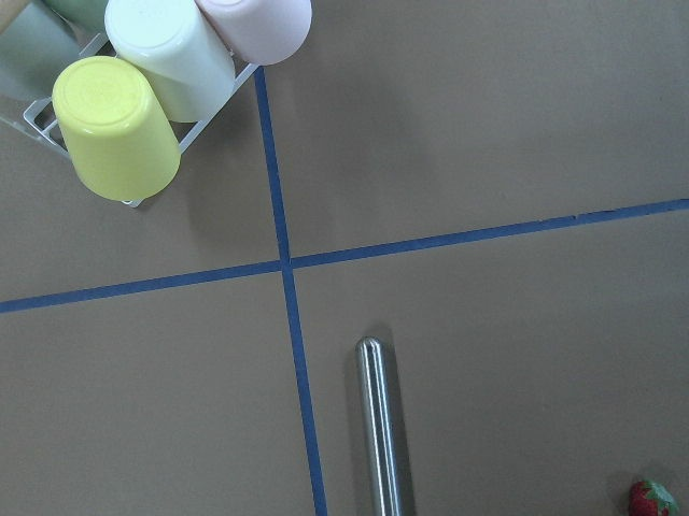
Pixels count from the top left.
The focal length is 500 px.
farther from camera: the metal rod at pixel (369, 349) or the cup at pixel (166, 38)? The metal rod is more distant.
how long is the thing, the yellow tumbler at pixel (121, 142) That's around 0.10m.
